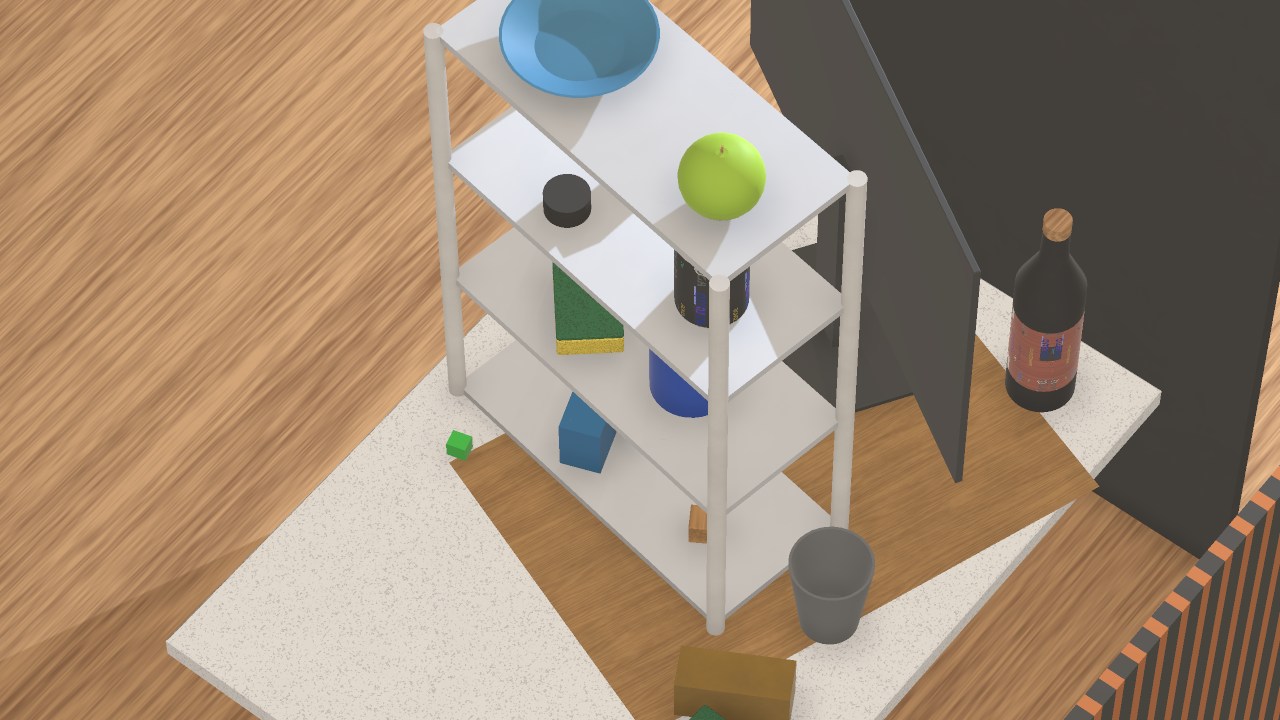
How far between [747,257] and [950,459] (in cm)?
52.7

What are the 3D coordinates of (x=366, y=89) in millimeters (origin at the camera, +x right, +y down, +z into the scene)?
(-353, -349, 6216)

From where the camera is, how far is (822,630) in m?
4.995

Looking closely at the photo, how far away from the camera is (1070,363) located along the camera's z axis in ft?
16.820

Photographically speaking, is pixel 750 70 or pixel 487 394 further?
pixel 750 70

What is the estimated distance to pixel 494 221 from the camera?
6097 mm

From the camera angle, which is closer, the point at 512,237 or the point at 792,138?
the point at 792,138

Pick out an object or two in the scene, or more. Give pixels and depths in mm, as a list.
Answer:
- cup (830,582): 5041 mm
- monitor (900,223): 4889 mm

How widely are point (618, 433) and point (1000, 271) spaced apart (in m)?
0.686

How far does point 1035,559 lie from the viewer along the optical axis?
5.809 m

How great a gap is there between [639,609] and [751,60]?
136.1 centimetres

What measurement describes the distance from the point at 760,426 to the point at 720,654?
0.240 m

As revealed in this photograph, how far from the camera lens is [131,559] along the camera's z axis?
229.06 inches

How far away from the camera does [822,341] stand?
5.227 metres

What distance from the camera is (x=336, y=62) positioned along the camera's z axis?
20.475ft

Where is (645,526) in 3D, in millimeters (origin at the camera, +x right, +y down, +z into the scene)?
(6, 176, 5096)

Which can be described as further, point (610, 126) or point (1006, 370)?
point (1006, 370)

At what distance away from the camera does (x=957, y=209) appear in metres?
5.618
